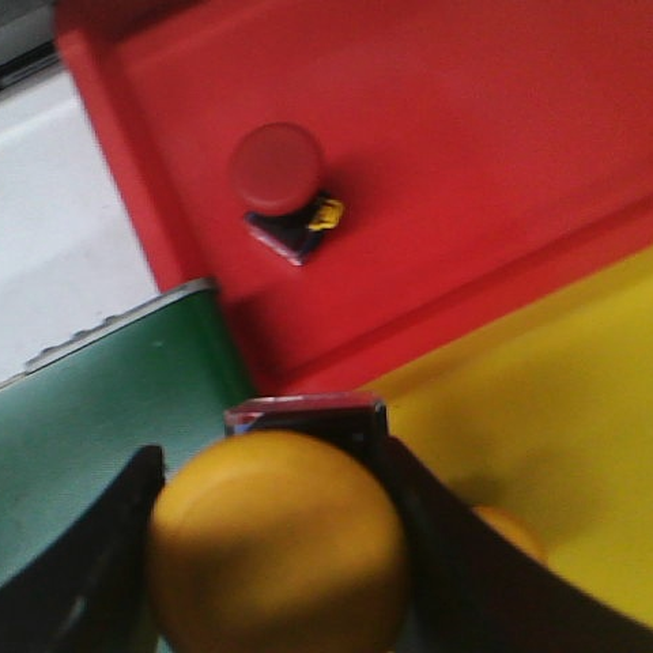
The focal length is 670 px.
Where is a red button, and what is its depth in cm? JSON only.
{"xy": [275, 163], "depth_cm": 26.4}
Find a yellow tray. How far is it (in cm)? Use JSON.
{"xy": [557, 415], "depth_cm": 30.3}
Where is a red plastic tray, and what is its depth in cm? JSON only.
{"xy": [512, 143], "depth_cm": 32.9}
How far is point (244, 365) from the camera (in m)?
0.266
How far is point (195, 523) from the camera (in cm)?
8.6
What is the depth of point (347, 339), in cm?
32.0
